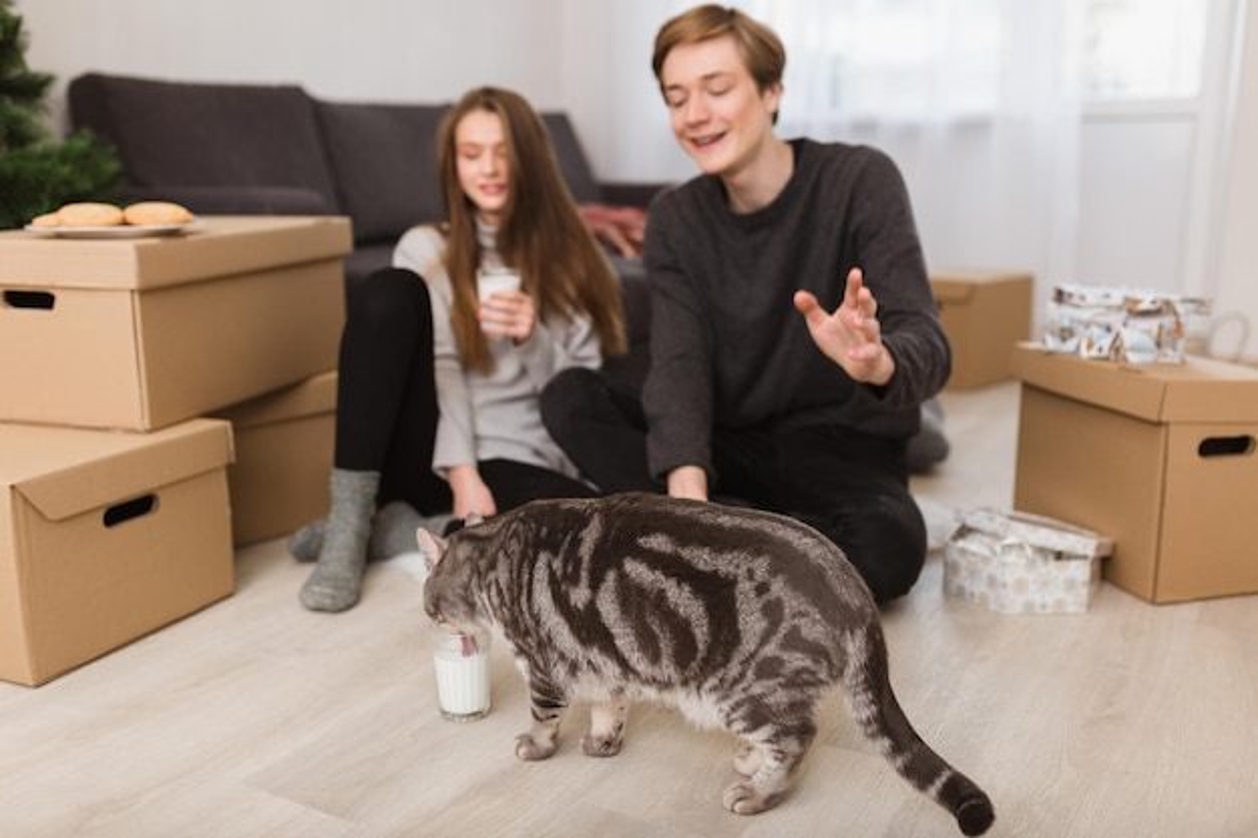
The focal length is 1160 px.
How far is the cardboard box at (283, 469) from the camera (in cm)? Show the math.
Endpoints: (334, 370), (238, 547)
Physical span ≈ 39.8 cm
Span in the image = √((334 − 238)² + (547 − 370)²) = 201 px
Depth = focal length × physical span / span in the image = 1160 × 39.8 / 201 = 229.7 cm
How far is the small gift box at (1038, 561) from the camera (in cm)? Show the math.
Endpoints: (944, 544), (1096, 582)
Physical span ≈ 26.5 cm
Span in the image = √((1096 − 944)² + (582 − 544)²) = 157 px
Depth = focal length × physical span / span in the image = 1160 × 26.5 / 157 = 195.8 cm
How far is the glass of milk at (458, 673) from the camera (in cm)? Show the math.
Endpoints: (454, 630), (460, 720)
Physical span ≈ 12.0 cm
Span in the image = √((460 − 454)² + (720 − 630)²) = 90 px
Depth = focal length × physical span / span in the image = 1160 × 12.0 / 90 = 154.7 cm
